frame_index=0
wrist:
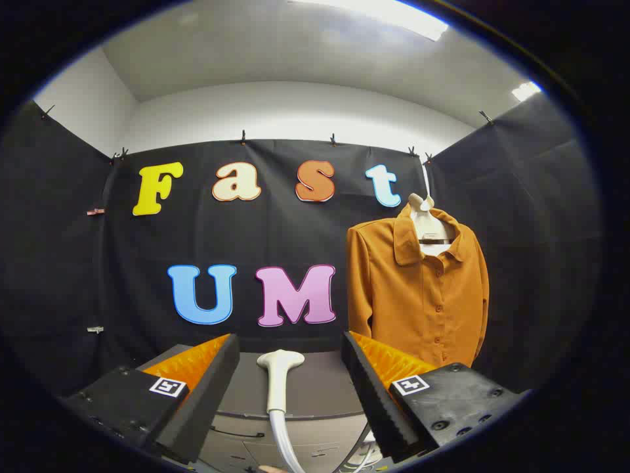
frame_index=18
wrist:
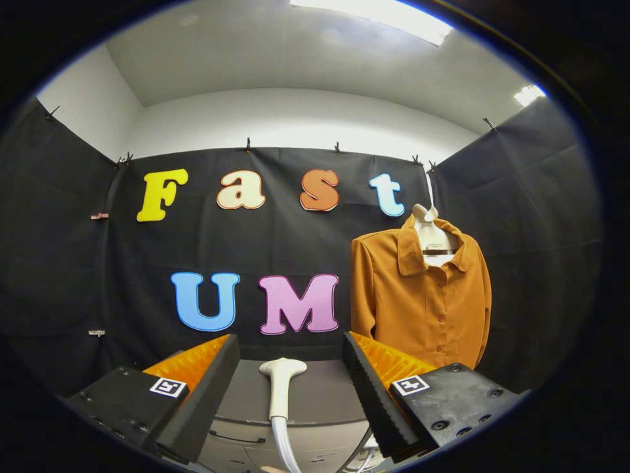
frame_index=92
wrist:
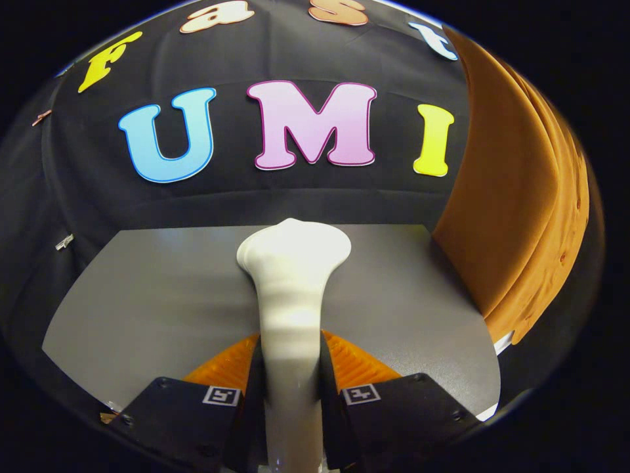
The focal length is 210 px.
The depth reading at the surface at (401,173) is 62.9 cm.
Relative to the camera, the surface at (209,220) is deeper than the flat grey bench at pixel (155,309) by 46.2 cm.
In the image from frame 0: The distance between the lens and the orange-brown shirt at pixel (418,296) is 42.8 cm.
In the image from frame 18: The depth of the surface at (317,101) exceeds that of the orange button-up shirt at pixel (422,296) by 88.2 cm.
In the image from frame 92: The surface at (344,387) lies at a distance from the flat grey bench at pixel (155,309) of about 19.7 cm.
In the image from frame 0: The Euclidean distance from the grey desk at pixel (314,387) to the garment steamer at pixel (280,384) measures 7.6 cm.
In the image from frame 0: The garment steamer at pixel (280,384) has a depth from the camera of 32.1 cm.
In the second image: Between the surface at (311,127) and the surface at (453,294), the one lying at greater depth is the surface at (311,127).
